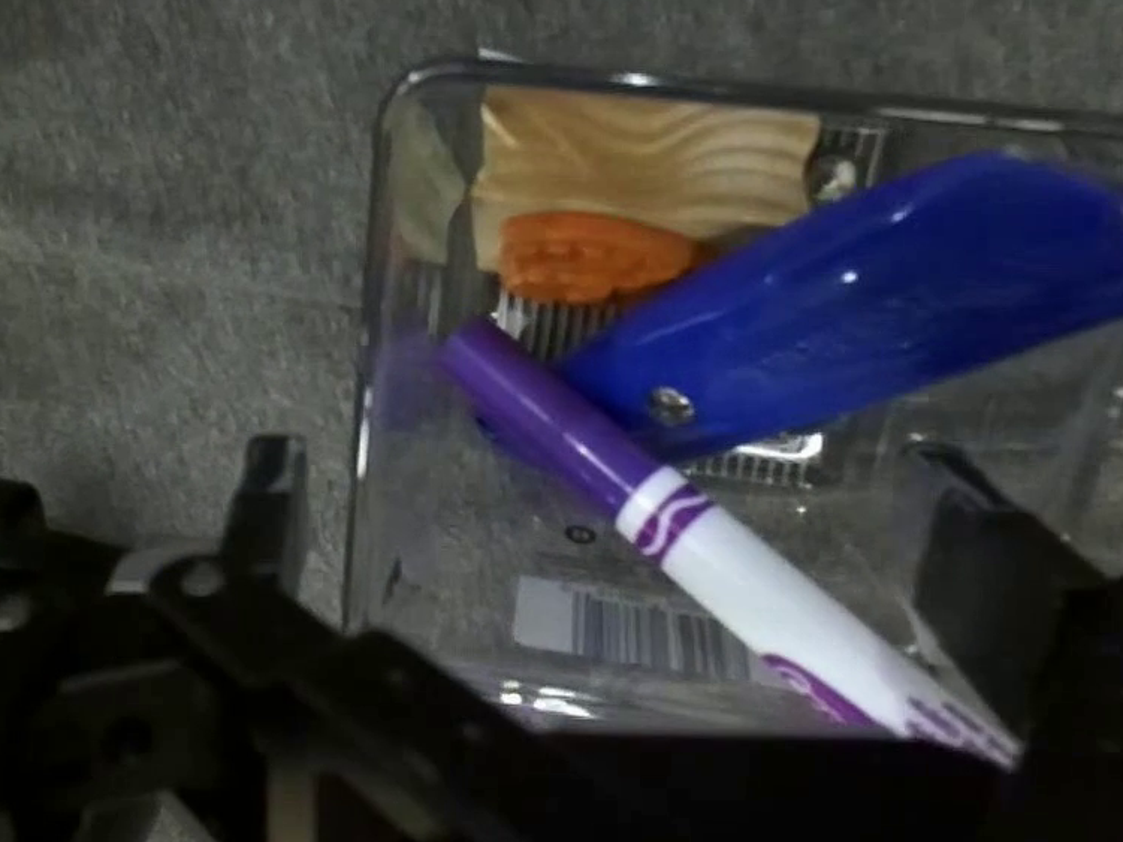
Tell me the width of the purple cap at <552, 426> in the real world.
about 1.5 centimetres
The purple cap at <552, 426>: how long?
about 4.2 centimetres
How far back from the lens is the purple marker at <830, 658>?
about 16.6 centimetres
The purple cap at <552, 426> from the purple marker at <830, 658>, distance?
about 5.6 centimetres
